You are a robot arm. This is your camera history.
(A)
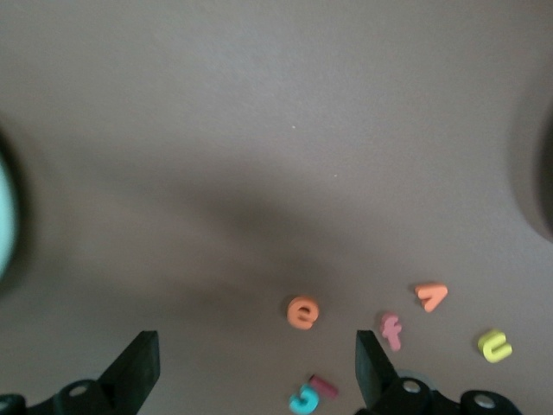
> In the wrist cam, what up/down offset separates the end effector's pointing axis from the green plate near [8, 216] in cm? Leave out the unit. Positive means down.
-5.2
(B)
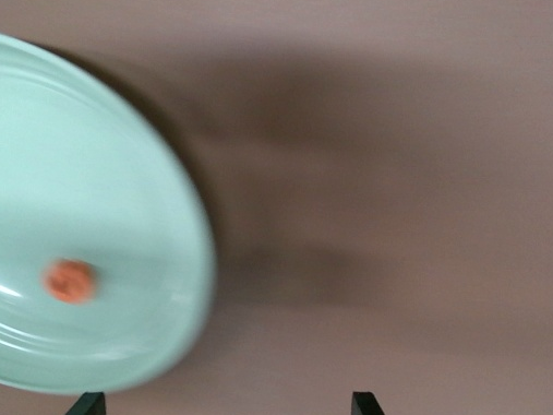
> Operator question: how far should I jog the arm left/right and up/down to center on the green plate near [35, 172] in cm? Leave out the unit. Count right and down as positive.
[-9.9, -9.3]
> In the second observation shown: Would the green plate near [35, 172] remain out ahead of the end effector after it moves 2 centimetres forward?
yep
